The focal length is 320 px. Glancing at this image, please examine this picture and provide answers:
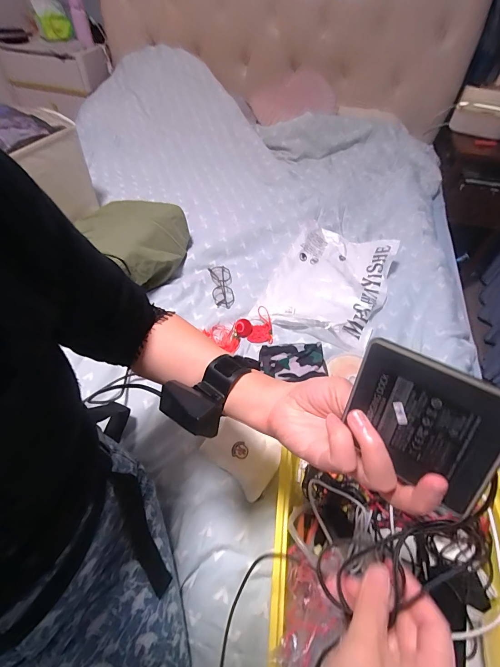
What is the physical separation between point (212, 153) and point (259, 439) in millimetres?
1208

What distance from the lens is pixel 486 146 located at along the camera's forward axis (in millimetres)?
1427

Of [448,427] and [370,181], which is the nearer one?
[448,427]

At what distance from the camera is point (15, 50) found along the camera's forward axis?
5.449ft

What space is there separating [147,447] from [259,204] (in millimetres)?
873

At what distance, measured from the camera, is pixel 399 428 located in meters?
0.20

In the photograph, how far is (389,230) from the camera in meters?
1.03

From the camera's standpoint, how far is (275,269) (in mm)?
865

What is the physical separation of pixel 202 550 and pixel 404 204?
3.644 ft

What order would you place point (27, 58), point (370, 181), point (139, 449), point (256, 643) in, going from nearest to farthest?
point (256, 643), point (139, 449), point (370, 181), point (27, 58)

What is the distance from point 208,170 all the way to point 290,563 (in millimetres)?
1282

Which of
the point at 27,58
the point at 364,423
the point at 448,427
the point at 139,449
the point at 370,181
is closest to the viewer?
the point at 448,427

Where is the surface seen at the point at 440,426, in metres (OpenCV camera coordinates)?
(0.110, 0.054, 0.187)

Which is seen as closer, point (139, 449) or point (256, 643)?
point (256, 643)

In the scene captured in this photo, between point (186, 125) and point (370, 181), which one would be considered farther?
point (186, 125)

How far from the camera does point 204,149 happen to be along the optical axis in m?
1.32

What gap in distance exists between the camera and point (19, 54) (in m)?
1.65

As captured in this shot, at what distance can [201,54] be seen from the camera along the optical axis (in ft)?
5.84

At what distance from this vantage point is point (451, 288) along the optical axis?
766 millimetres

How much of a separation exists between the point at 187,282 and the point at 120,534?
0.54 m

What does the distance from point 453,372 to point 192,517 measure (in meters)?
0.46

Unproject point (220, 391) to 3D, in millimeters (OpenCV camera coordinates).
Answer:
(-29, 57, 317)

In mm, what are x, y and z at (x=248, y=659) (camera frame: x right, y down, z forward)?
(-1, 412, 411)
